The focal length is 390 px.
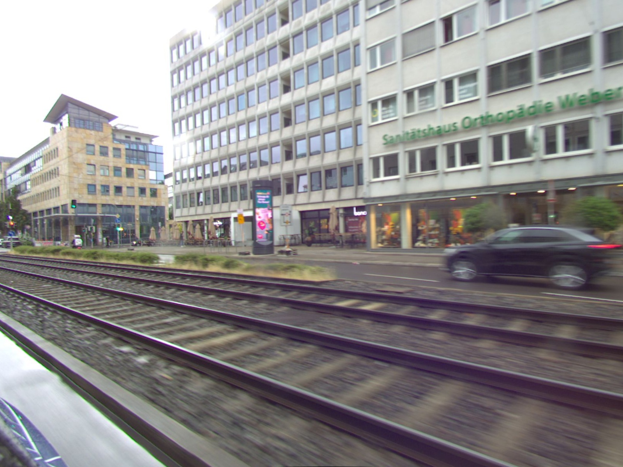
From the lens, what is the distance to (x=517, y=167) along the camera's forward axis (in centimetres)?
1769

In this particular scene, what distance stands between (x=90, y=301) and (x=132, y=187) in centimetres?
6927

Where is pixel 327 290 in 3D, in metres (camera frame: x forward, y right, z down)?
(9.97, 0.41, 1.42)

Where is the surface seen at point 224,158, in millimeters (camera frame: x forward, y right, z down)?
(46579, -10253, -8683)

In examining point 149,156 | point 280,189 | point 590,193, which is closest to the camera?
point 590,193

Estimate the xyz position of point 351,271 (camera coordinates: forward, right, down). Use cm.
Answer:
(1524, 160, 147)

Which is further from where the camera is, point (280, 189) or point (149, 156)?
point (149, 156)

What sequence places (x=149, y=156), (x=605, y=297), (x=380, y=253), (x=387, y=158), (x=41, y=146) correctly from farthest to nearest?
(x=41, y=146), (x=149, y=156), (x=387, y=158), (x=380, y=253), (x=605, y=297)

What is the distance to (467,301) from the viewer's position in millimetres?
7769

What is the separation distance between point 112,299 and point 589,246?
11.5m

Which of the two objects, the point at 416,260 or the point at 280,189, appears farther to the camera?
the point at 280,189

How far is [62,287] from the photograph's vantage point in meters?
12.6

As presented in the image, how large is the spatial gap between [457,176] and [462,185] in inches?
20.4

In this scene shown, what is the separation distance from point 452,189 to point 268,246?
1181 cm

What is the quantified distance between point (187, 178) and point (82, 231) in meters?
24.9

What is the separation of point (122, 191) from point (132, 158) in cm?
644

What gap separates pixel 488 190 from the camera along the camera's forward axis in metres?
18.4

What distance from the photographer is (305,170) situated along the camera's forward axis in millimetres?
37123

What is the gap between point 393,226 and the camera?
22821 millimetres

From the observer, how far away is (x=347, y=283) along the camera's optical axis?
10.8 m

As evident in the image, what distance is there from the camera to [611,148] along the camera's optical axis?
15269mm

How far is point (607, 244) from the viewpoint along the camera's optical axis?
8436 millimetres

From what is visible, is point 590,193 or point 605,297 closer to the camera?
point 605,297
